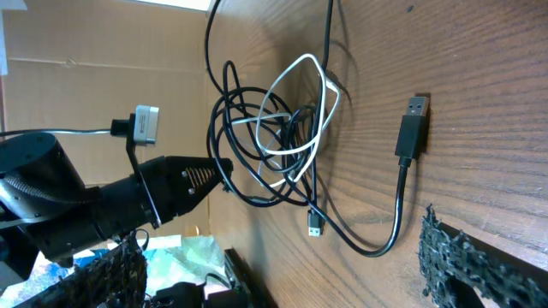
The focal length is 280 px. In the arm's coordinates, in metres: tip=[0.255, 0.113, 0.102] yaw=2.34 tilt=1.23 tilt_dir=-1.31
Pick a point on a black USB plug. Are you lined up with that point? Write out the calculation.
Black USB plug: at (412, 137)
Going straight down, the gripper lands at: (489, 227)
Error right in the picture ~ -0.037 m
Error up in the picture ~ 0.048 m
Picture right, in the arm's axes = (cos(yaw), sin(yaw)) = (cos(2.34), sin(2.34)) = (-0.696, 0.718)
Picture up, in the arm's axes = (-sin(yaw), cos(yaw)) = (-0.718, -0.696)
Move = error right * picture right + error up * picture up = -0.037 * (-0.696, 0.718) + 0.048 * (-0.718, -0.696) = (-0.009, -0.060) m
Target = tip + move = (0.255, 0.113) + (-0.009, -0.060) = (0.246, 0.053) m
Length of the move = sqrt((-0.009)**2 + (-0.060)**2) = 0.061 m
Lined up (within 0.02 m)? 0.061 >= 0.02, so no
